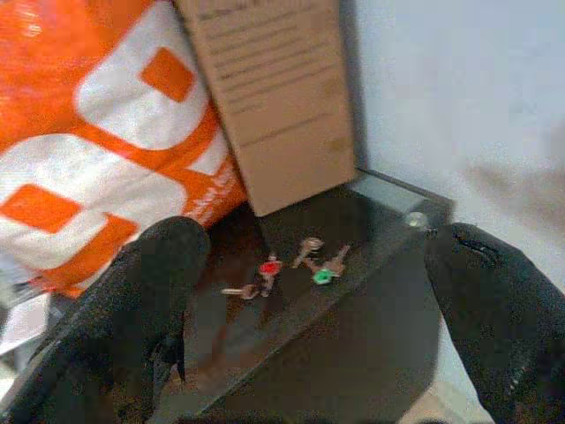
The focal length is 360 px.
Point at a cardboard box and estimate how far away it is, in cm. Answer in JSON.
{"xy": [269, 53], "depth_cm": 42.5}
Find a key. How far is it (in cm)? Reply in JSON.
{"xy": [311, 243], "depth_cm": 47.1}
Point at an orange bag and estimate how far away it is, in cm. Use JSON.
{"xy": [115, 147], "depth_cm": 39.2}
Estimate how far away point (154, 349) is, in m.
0.071
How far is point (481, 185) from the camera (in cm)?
46.3
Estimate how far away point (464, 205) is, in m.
0.499
